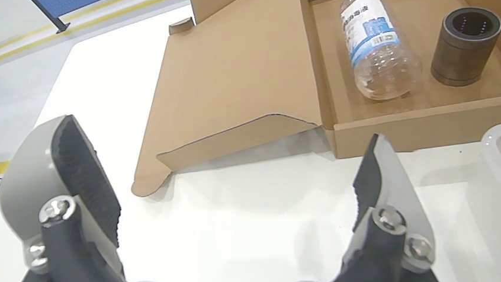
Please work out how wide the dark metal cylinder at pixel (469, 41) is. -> Approx. 0.050 metres
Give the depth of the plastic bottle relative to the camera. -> Approx. 0.292 metres
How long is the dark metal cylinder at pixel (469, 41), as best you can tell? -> Approx. 0.083 metres
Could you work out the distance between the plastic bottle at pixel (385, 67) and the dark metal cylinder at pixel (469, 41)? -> Approx. 0.076 metres
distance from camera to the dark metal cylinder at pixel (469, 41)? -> Approx. 0.258 metres
